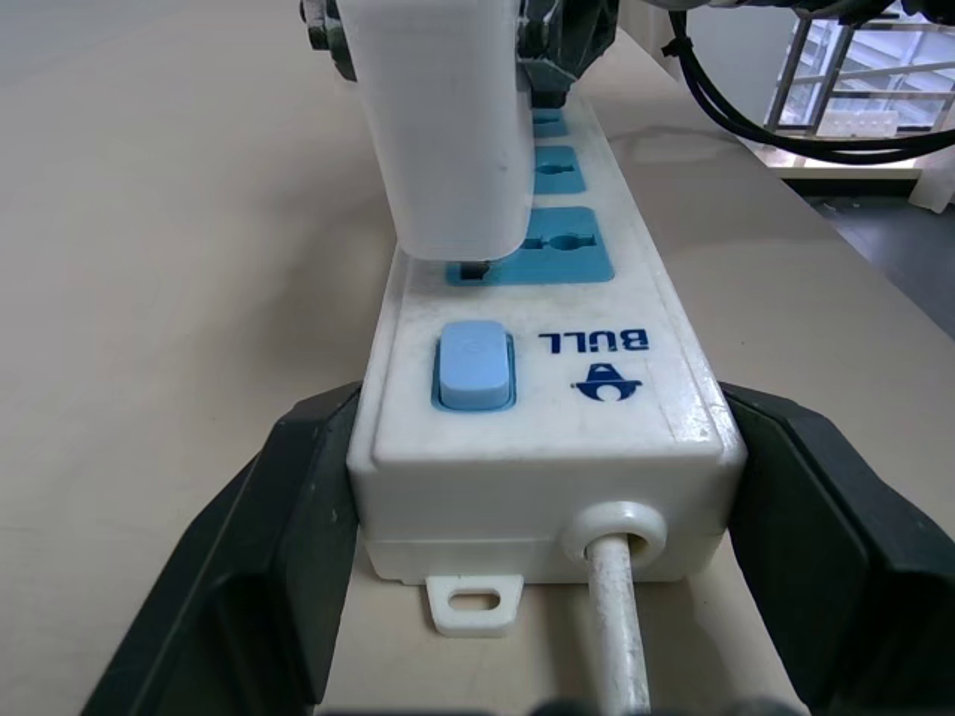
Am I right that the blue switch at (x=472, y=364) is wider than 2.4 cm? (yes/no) no
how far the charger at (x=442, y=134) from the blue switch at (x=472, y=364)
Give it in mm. around 35 mm
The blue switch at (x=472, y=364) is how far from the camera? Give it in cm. around 9.3 cm
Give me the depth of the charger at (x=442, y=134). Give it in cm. around 8.4 cm
